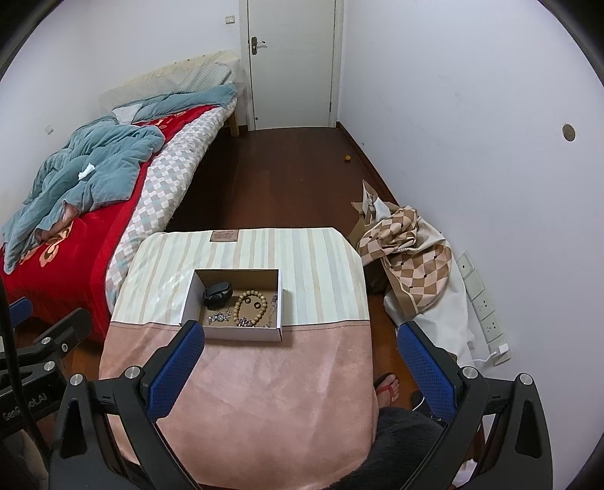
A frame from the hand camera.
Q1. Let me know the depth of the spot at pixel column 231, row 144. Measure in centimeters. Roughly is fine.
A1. around 195 cm

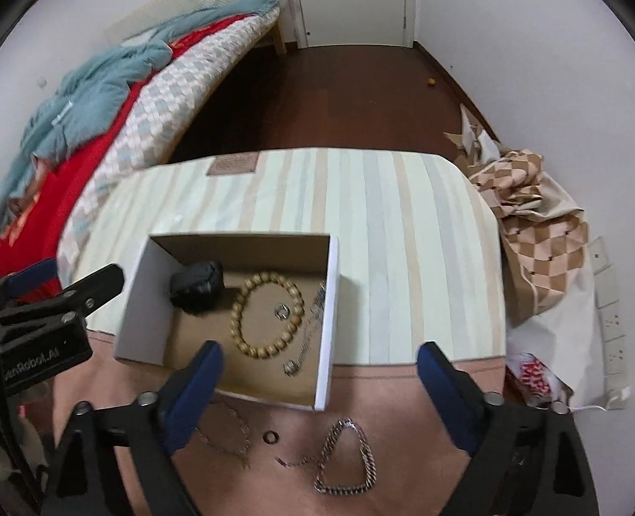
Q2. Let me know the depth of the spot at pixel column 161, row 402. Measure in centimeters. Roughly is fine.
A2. around 6 cm

